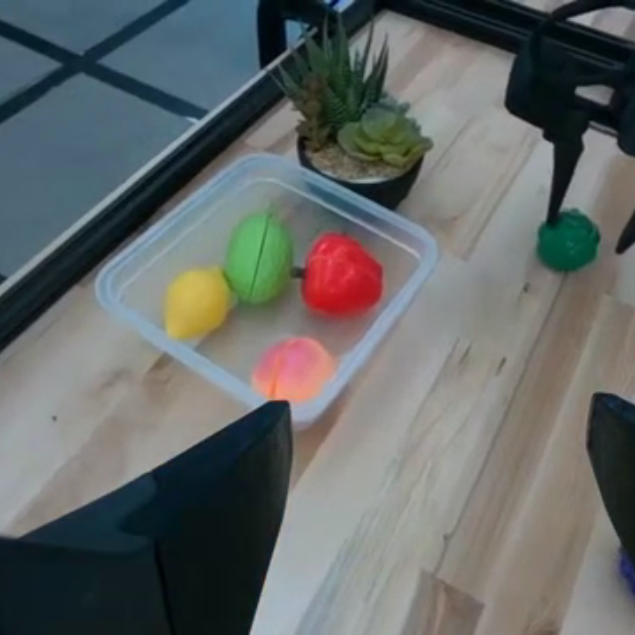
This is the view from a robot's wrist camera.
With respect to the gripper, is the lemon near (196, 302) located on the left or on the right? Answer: Left, no doubt.
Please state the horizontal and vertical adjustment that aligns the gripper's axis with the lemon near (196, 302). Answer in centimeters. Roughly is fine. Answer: The alignment correction needed for the lemon near (196, 302) in gripper coordinates is 14 centimeters left and 6 centimeters down.
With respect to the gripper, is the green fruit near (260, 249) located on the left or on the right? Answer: Left, no doubt.
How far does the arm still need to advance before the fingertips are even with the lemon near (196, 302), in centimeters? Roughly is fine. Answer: The lemon near (196, 302): 27 centimeters.
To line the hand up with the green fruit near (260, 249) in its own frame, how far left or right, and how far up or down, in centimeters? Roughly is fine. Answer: It's 10 centimeters left and 3 centimeters down in the gripper's frame.
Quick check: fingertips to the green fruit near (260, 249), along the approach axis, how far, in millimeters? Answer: That'd be 301 millimeters.
